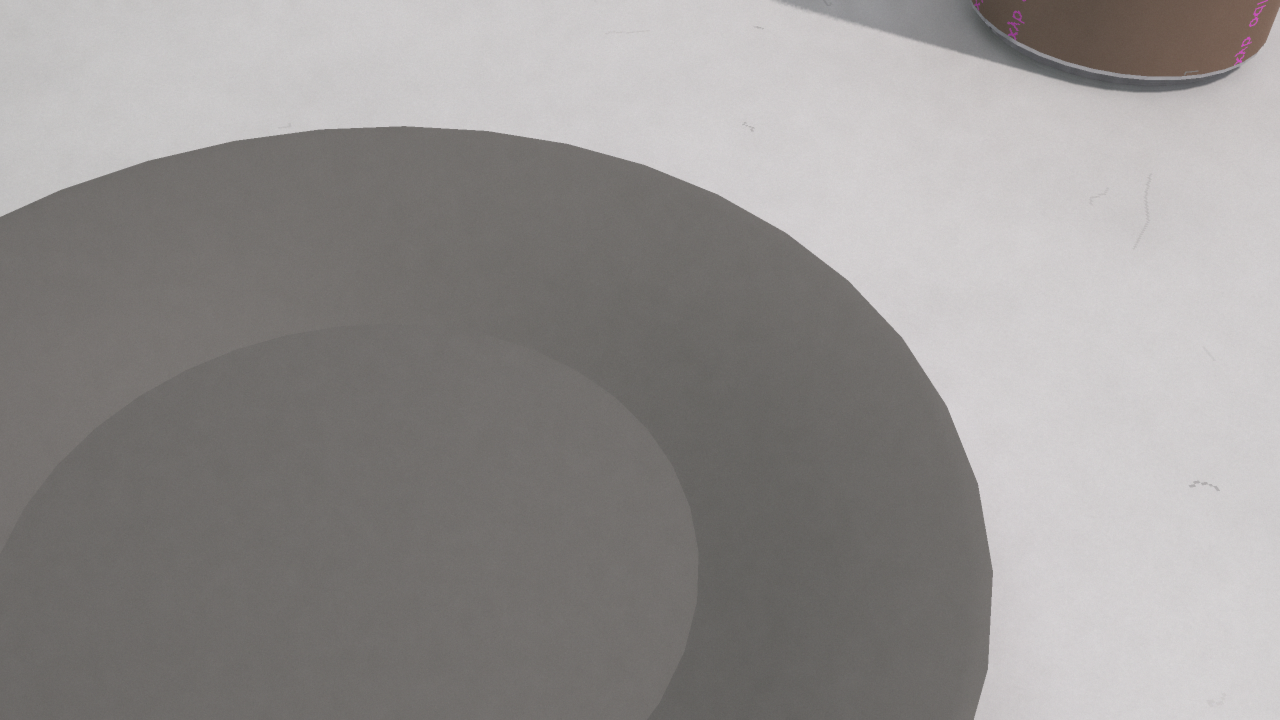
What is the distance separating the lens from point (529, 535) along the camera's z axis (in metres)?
0.204

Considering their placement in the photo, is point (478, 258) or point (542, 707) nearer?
point (542, 707)

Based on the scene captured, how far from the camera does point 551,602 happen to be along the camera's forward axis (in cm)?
19.5

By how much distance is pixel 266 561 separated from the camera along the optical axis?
0.198 meters

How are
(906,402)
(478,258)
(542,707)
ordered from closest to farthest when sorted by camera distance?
(542,707) → (906,402) → (478,258)

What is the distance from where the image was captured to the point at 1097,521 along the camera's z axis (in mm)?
214

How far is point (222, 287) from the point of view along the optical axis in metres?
0.236

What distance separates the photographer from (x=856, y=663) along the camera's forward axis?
17.6 cm

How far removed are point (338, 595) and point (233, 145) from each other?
9.9cm

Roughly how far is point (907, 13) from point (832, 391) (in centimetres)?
15.8

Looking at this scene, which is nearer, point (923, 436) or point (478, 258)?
point (923, 436)

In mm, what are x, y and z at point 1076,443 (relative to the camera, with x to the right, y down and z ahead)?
(75, 14, 227)

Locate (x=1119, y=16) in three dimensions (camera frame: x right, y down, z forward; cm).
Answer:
(10.8, -7.7, 29.8)

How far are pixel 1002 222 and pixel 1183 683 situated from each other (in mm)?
110

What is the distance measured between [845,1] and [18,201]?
0.658 feet

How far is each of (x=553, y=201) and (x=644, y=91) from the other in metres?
0.068

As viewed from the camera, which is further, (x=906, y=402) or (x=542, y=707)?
(x=906, y=402)

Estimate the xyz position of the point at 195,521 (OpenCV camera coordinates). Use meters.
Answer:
(-0.068, 0.025, 0.204)

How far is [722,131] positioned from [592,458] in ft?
0.347

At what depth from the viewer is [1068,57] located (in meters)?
0.309

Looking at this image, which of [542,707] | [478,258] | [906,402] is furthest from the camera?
[478,258]

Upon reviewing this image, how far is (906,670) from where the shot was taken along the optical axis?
0.173 meters

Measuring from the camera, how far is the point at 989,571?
18.2 cm
